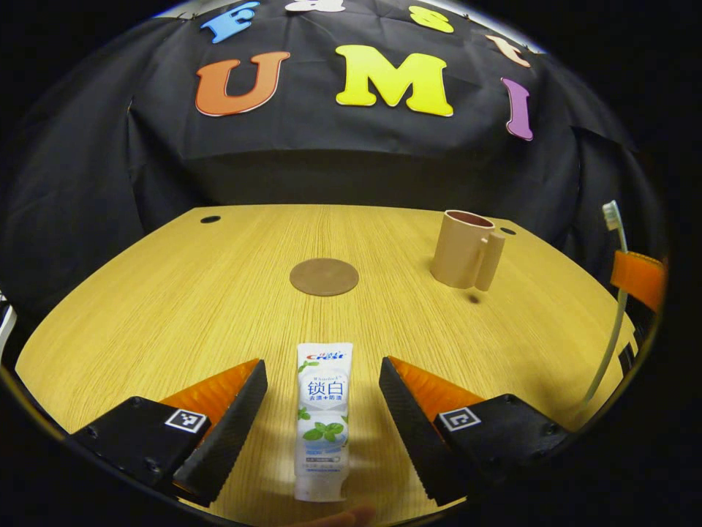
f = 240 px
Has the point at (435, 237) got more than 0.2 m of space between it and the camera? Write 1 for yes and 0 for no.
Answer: 1
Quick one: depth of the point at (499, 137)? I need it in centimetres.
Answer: It's roughly 54.7 cm from the lens.
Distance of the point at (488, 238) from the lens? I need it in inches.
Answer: Somewhere near 9.4 in.
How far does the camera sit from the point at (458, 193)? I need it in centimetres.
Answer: Roughly 65.4 cm from the viewpoint.
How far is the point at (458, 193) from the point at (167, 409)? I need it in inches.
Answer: approx 31.4 in
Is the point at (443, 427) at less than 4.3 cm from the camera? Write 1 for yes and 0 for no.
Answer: 0
